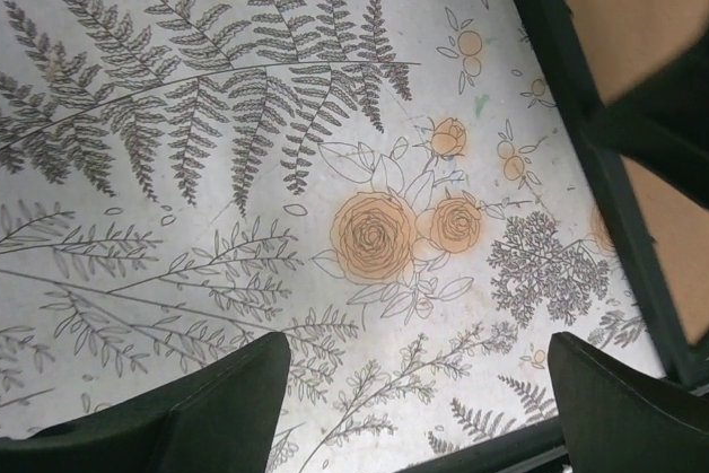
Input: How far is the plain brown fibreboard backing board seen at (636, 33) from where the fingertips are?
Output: 21.3 cm.
